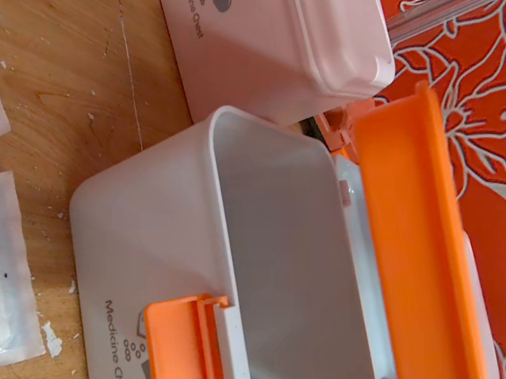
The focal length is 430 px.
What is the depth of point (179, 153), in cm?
21.6
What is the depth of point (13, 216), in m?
0.240
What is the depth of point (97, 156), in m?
0.305
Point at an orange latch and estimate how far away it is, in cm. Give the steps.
Position in the image: (181, 322)
Endpoints: (149, 362), (221, 351)
Size in the image = sqrt((221 - 149)^2 + (362 - 351)^2) = 73 px
Real size ≈ 3.2 cm
Distance from the camera = focal length * real size / size in the image = 430 * 3.2 / 73 = 18.8 cm
